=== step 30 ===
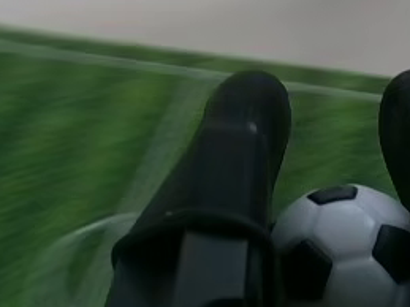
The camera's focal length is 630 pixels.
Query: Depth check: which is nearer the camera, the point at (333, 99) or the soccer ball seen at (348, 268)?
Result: The soccer ball seen at (348, 268) is closer to the camera.
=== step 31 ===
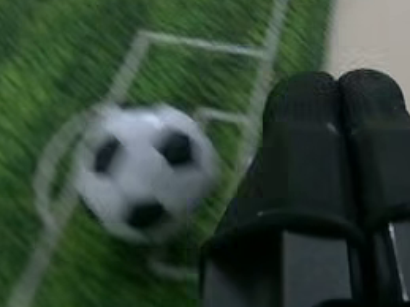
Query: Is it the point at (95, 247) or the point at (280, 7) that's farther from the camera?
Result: The point at (280, 7).
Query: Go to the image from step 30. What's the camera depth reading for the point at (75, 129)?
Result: 0.238 m, roughly.
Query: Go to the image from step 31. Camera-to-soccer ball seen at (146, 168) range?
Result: Roughly 0.114 m from the viewpoint.
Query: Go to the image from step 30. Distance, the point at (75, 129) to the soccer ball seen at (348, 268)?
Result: Around 0.178 m.
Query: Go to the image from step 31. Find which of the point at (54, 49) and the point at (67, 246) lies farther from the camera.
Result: The point at (54, 49) is more distant.
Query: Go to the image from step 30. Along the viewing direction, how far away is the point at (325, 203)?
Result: Around 0.080 m.
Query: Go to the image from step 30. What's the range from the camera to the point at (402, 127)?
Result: 0.085 m or so.
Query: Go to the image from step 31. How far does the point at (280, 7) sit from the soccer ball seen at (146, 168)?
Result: I get 0.068 m.
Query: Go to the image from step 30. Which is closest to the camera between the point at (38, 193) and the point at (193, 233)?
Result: The point at (193, 233) is nearer.
